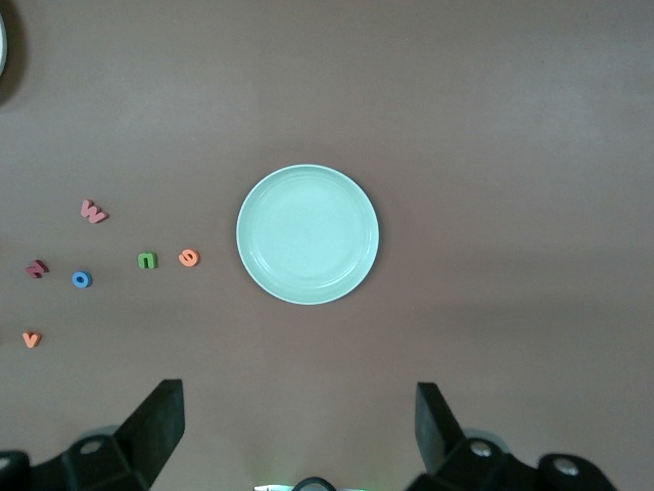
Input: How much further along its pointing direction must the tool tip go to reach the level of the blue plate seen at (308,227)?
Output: Still 0.412m.
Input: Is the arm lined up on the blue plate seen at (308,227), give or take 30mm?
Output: no
